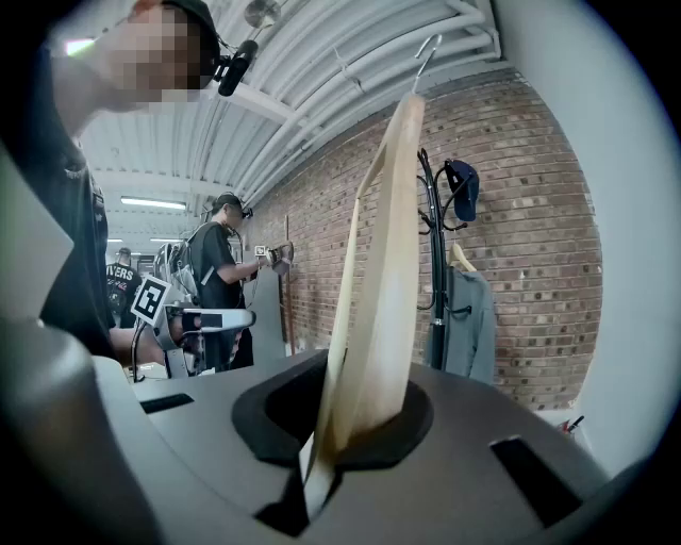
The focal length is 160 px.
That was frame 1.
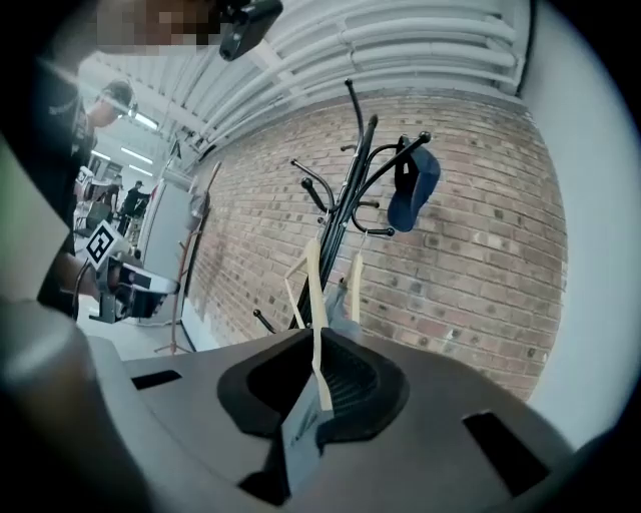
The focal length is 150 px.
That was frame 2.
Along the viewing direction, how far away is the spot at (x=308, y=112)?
3.3 feet
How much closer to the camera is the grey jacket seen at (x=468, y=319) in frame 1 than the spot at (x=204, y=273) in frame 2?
2.6 feet
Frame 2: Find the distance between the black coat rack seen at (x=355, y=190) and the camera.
1.2 feet
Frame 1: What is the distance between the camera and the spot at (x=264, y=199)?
7.7 feet
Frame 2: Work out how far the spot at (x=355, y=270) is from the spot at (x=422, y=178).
1.0 feet
